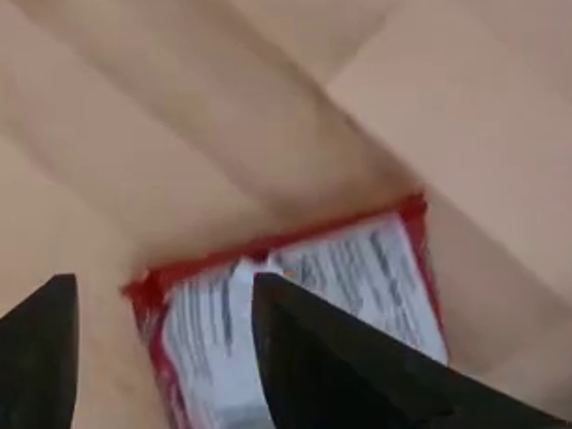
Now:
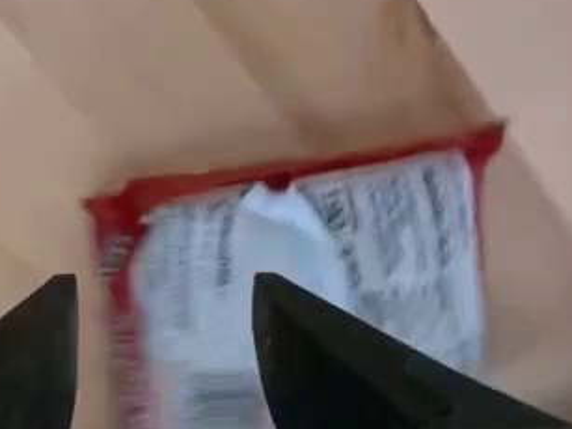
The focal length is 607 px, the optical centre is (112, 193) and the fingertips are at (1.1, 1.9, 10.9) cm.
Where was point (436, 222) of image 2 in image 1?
[385, 272]
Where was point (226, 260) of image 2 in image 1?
[228, 319]
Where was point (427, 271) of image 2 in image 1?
[386, 312]
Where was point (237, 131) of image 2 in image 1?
[226, 218]
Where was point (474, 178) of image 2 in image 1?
[409, 233]
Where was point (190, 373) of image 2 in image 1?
[217, 410]
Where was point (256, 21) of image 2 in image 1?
[222, 139]
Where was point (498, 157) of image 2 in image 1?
[429, 214]
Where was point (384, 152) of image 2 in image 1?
[336, 222]
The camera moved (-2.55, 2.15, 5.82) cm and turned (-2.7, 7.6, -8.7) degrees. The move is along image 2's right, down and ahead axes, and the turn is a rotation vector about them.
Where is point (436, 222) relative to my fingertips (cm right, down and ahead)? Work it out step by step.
In image 1: (385, 272)
Lens distortion: small
Corrected for the turn = (385, 272) rotated by (2.7, -7.6, 8.7) degrees = (280, 272)
Shift in x = 280 − 436 = -156 px
Pixels from centre = 280 − 112 = 168 px
Depth = (focal length × move right − pixels from centre × move ahead) ÷ shift = (607 × (-2.55) − 168 × 5.82) ÷ (-156) = (-1547.85 − 977.76) ÷ (-156) = -2525.61 ÷ (-156) = 16.2 cm
Right of the camera = (x − centre x) × depth ÷ focal length = (436 − 112) × 16.2 ÷ 607 = 8.6 cm
Down from the camera = (y − centre y) × depth ÷ focal length = (222 − 193) × 16.2 ÷ 607 = 0.8 cm
From the fingertips = (right, down, depth) − fingertips = (8.6, 0.8, 16.2) − (1.1, 1.9, 10.9) = (7.5, -1.1, 5.3) cm
Between the fingers? no
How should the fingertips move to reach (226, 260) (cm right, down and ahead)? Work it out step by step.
In image 1: (228, 319)
Lens distortion: small
Corrected for the turn = (228, 319) rotated by (2.7, -7.6, 8.7) degrees = (128, 298)
Shift in x = 128 − 226 = -98 px
Pixels from centre = 128 − 112 = 16 px
Depth = (focal length × move right − pixels from centre × move ahead) ÷ shift = (607 × (-2.55) − 16 × 5.82) ÷ (-98) = (-1547.85 − 93.12) ÷ (-98) = -1640.97 ÷ (-98) = 16.7 cm
Right of the camera = (x − centre x) × depth ÷ focal length = (226 − 112) × 16.7 ÷ 607 = 3.1 cm
Down from the camera = (y − centre y) × depth ÷ focal length = (260 − 193) × 16.7 ÷ 607 = 1.8 cm
From the fingertips = (right, down, depth) − fingertips = (3.1, 1.8, 16.7) − (1.1, 1.9, 10.9) = (2.0, -0.1, 5.8) cm
Between the fingers? no
